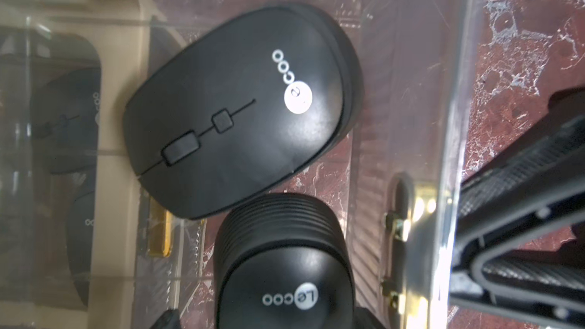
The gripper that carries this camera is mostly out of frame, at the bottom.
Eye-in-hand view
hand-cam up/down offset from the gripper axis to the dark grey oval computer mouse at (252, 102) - up: 7 cm
